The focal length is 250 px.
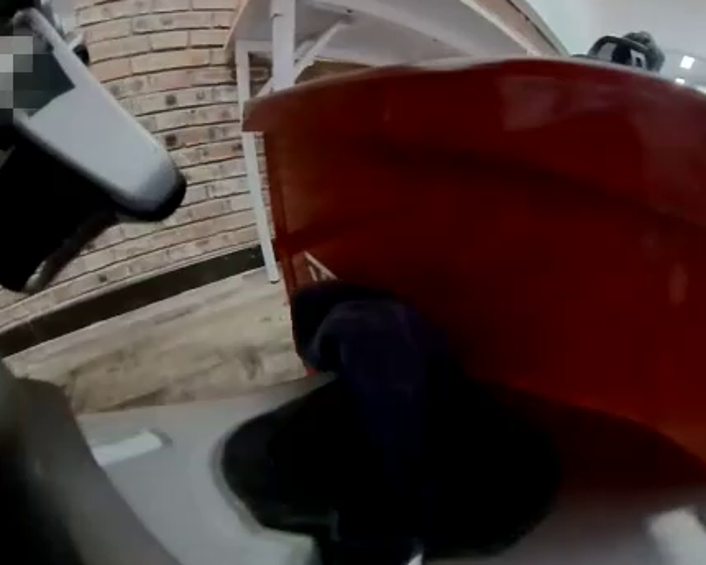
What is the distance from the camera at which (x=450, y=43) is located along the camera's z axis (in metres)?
0.367

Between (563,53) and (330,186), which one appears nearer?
(330,186)

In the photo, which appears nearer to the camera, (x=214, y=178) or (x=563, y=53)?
(x=214, y=178)

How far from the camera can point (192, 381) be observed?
586 mm

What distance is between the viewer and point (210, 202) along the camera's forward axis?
766mm

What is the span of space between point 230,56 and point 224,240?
0.605 metres

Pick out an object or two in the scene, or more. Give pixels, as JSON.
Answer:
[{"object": "cloth", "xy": [383, 395]}]

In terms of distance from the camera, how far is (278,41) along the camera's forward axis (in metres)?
0.260

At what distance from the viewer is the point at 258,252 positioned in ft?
3.096

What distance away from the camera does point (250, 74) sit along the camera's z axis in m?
0.608

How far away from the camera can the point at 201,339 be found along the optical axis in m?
0.694

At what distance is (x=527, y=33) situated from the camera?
969 millimetres

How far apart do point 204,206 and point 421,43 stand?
831 millimetres

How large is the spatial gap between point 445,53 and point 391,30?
0.264 m

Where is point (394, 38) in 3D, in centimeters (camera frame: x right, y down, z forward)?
(8.4, -63.5, 45.9)

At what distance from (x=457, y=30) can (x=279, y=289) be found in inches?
35.00

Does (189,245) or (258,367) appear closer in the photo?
(258,367)

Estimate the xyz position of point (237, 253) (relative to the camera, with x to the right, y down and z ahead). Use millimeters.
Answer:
(-433, -98, 901)
